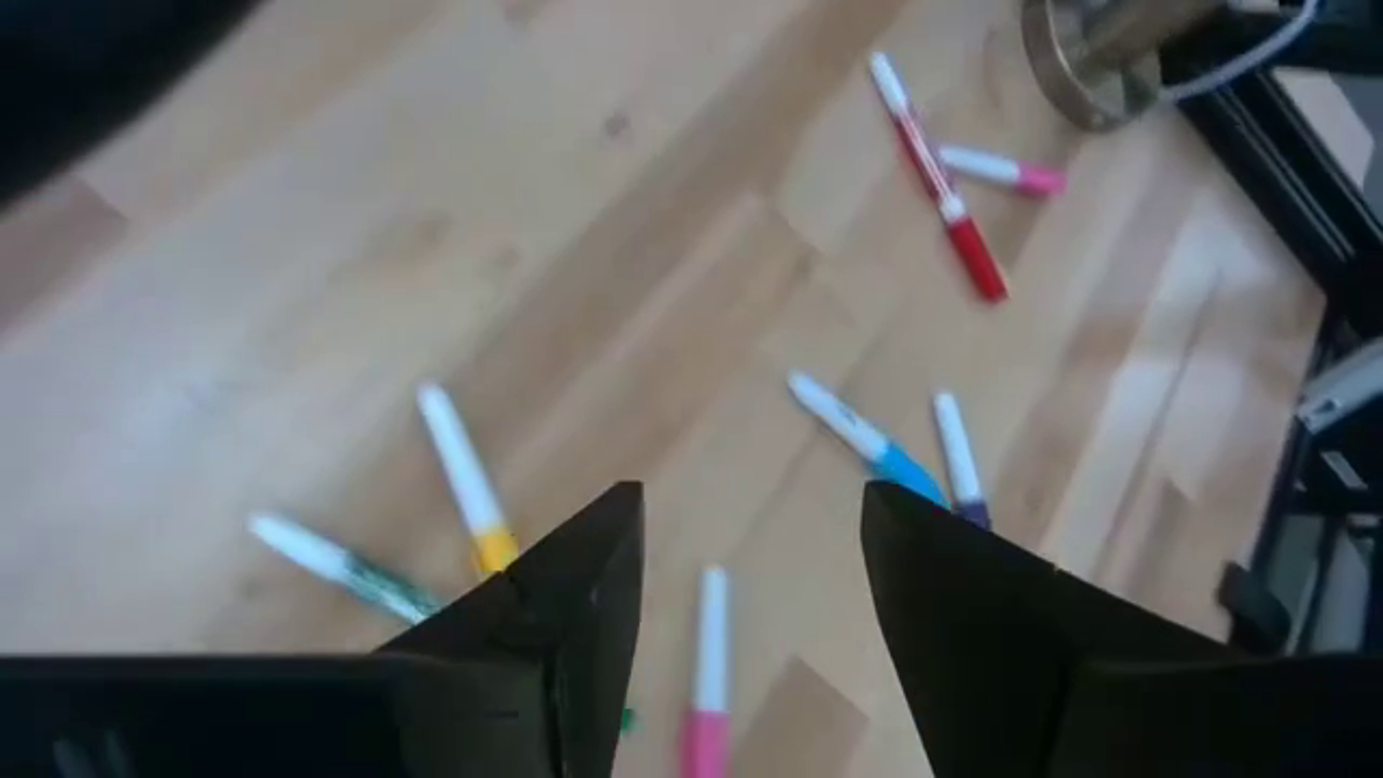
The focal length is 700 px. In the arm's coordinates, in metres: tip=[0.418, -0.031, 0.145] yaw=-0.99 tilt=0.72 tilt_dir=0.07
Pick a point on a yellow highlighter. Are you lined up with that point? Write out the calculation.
Yellow highlighter: pixel (498, 539)
Spot straight below the gripper: (555, 555)
Error right in the picture ~ -0.021 m
Error up in the picture ~ 0.004 m
Picture right, in the arm's axes = (cos(yaw), sin(yaw)) = (cos(-0.99), sin(-0.99)) = (0.549, -0.836)
Picture up, in the arm's axes = (-sin(yaw), cos(yaw)) = (0.836, 0.549)
Move = error right * picture right + error up * picture up = -0.021 * (0.549, -0.836) + 0.004 * (0.836, 0.549) = (-0.008, 0.020) m
Target = tip + move = (0.418, -0.031) + (-0.008, 0.020) = (0.410, -0.011) m
Distance to move = sqrt((-0.008)**2 + 0.020**2) = 0.022 m
Lined up (within 0.02 m)? 0.022 >= 0.02, so no
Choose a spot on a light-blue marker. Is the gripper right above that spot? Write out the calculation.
Light-blue marker: pixel (817, 403)
Spot straight below the gripper: (555, 555)
Error right in the picture ~ 0.107 m
Error up in the picture ~ 0.064 m
Picture right, in the arm's axes = (cos(yaw), sin(yaw)) = (cos(-0.99), sin(-0.99)) = (0.549, -0.836)
Picture up, in the arm's axes = (-sin(yaw), cos(yaw)) = (0.836, 0.549)
Move = error right * picture right + error up * picture up = 0.107 * (0.549, -0.836) + 0.064 * (0.836, 0.549) = (0.112, -0.054) m
Target = tip + move = (0.418, -0.031) + (0.112, -0.054) = (0.530, -0.085) m
Distance to move = sqrt(0.112**2 + (-0.054)**2) = 0.124 m
Lined up (within 0.02 m)? 0.124 >= 0.02, so no
